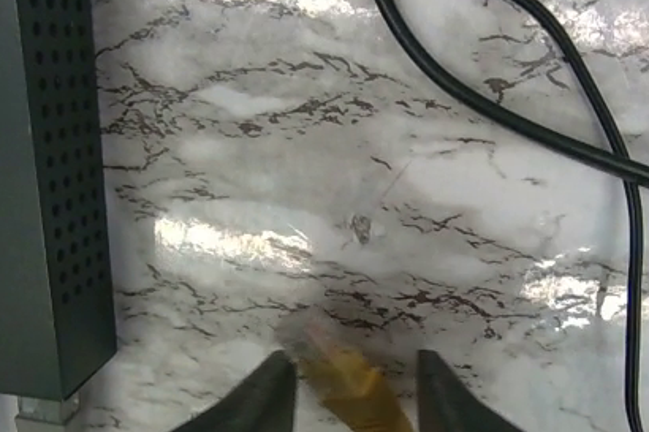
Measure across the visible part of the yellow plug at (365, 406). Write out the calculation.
True size ≈ 1.4 cm
Edges: (349, 424), (387, 384)
Apparent size = √((387 - 349)² + (424 - 384)²) = 55 px
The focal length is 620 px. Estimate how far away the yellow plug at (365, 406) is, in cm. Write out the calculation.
Depth = focal length × true size / apparent size = 620 × 1.4 / 55 = 15.8 cm
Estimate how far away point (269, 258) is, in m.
0.148
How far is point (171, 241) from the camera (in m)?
0.149
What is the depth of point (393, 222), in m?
0.142
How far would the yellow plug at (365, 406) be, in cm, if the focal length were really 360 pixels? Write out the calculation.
Depth = focal length × true size / apparent size = 360 × 1.4 / 55 = 9.2 cm
